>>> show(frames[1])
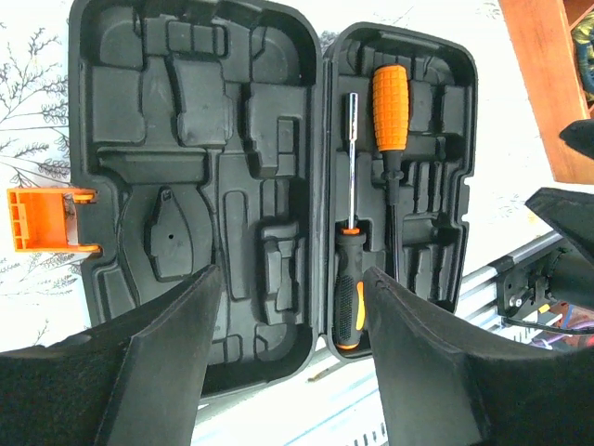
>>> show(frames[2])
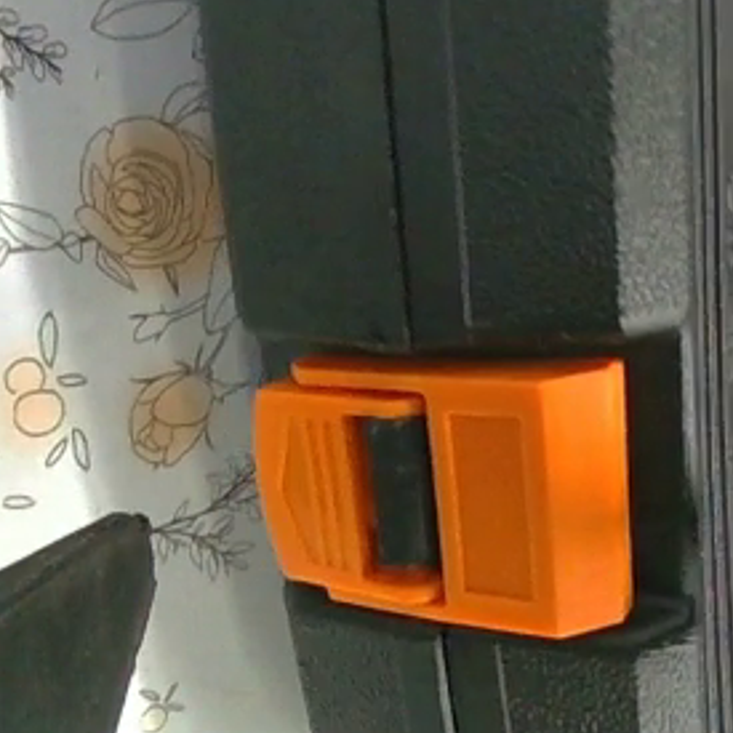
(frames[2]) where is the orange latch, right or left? right
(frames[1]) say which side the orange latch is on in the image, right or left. left
